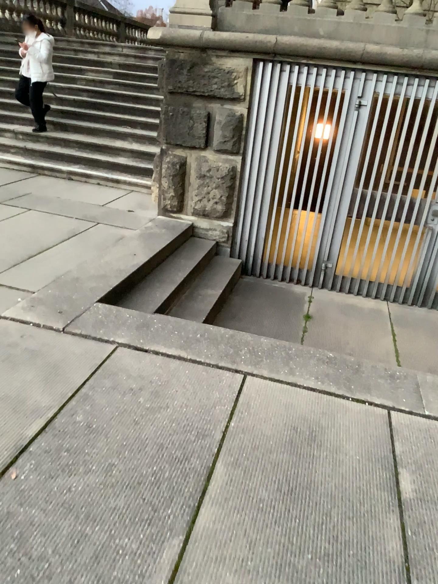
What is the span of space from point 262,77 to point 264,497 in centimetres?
391

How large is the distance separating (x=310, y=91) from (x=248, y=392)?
3209mm

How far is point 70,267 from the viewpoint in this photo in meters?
3.70

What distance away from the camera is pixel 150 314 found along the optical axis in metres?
3.12

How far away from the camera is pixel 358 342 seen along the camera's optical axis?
4129 millimetres

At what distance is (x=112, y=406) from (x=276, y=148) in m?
3.35

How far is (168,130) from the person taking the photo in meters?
4.91

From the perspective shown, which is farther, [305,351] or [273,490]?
[305,351]

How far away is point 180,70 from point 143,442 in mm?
3794

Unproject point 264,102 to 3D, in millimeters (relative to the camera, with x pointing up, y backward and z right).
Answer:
(1762, -4664, 448)

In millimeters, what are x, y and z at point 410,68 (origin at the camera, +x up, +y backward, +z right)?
(1923, -4289, 1705)

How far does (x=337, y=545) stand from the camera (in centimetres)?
170

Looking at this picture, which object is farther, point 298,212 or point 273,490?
point 298,212

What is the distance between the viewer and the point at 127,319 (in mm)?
2992

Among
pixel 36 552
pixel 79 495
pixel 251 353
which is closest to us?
pixel 36 552

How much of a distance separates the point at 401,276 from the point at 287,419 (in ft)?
10.3

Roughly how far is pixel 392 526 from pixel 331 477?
0.95 feet

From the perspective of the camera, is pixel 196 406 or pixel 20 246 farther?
pixel 20 246

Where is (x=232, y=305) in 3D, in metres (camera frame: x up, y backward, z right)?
(-0.19, -4.59, 0.14)

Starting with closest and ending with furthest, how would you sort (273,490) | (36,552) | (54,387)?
(36,552)
(273,490)
(54,387)

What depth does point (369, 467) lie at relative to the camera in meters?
2.06

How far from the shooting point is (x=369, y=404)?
2486 millimetres

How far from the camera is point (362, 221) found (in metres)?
4.83
